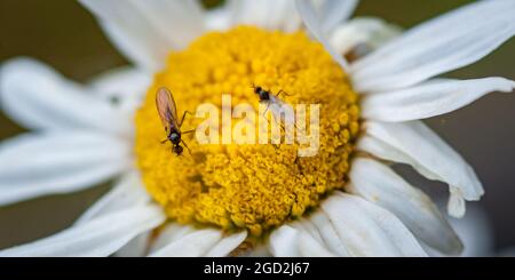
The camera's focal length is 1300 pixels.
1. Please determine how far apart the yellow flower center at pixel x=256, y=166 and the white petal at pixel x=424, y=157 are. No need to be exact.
1 cm
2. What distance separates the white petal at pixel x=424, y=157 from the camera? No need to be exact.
8 cm
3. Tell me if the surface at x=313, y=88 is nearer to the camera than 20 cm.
yes
